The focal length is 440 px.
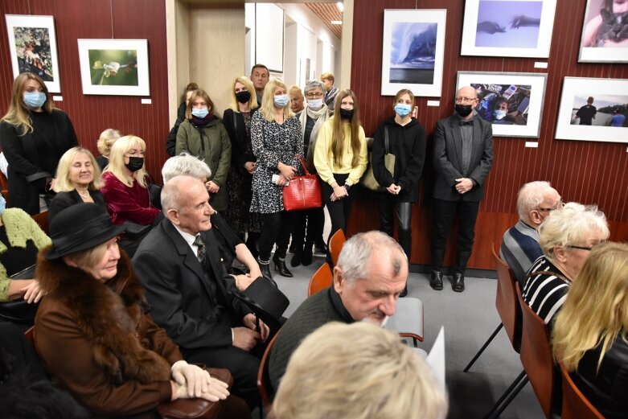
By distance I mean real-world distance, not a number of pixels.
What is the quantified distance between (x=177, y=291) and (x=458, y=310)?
2658 mm

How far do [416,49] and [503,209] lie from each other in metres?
1.84

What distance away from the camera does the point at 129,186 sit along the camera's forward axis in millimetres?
3543

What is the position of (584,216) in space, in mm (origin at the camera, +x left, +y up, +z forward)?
(-1306, -35, 2145)

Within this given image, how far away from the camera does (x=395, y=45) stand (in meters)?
4.36

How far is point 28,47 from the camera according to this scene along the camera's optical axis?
5016 mm

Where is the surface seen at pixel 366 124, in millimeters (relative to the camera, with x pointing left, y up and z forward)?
(-539, 879, 4590)

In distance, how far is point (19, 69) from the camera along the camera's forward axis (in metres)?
5.09

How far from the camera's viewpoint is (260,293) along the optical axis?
221cm

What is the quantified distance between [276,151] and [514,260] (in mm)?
2349

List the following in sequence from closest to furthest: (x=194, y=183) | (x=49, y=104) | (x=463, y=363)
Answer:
(x=194, y=183) → (x=463, y=363) → (x=49, y=104)

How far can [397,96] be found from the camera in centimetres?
421

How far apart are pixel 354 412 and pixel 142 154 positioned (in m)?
3.49

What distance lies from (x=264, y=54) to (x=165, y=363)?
6880 millimetres

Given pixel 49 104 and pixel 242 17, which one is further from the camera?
pixel 242 17

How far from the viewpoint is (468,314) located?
12.5 feet

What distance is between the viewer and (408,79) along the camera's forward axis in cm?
439

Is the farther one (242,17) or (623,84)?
(242,17)

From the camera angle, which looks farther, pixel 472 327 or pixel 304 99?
pixel 304 99

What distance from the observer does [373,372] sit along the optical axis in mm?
730

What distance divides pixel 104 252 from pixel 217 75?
389 centimetres

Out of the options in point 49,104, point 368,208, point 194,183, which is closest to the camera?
point 194,183

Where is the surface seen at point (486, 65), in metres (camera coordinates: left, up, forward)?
(-1.66, 1.39, 4.29)
